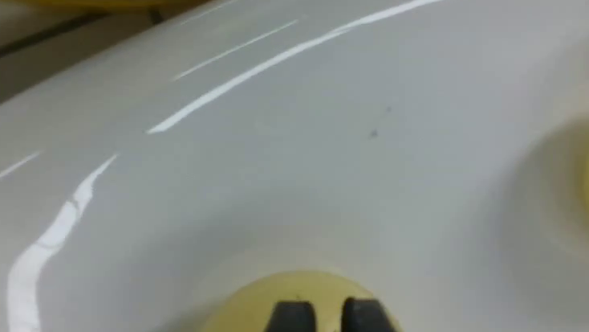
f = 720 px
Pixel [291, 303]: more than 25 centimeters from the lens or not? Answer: no
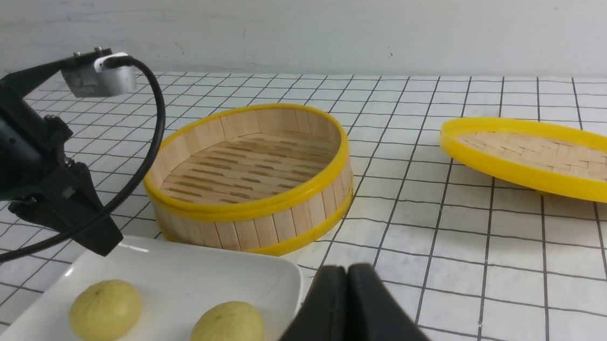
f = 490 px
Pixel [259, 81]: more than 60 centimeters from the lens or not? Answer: yes
